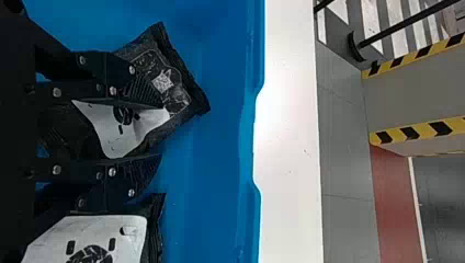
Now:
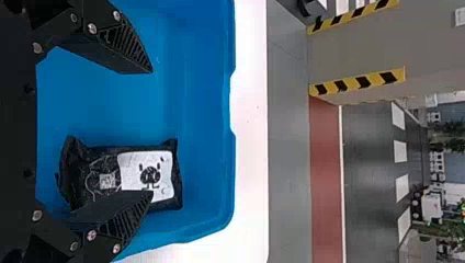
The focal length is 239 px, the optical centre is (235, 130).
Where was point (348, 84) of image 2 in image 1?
[419, 131]
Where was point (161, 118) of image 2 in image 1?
hidden
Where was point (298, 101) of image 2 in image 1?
[357, 150]
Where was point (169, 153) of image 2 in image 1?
[141, 220]
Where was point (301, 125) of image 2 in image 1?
[362, 179]
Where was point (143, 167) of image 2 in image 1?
[75, 247]
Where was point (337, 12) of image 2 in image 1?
[395, 56]
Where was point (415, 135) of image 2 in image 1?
out of view
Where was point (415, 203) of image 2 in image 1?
out of view
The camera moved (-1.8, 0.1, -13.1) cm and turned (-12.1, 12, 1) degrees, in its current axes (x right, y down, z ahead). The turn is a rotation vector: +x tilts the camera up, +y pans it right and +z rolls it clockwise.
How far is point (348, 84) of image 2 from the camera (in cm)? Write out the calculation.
In image 1: (419, 131)
Lens distortion: small
Corrected for the turn = (419, 131) rotated by (12.1, -12, -1) degrees = (352, 80)
Shift in x = 352 − 348 = 4 px, too small to triangulate
Depth by eye ≈ 213.1 cm
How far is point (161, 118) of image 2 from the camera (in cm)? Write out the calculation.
In image 1: hidden, so can't triangulate
Depth by eye ≈ 31.5 cm
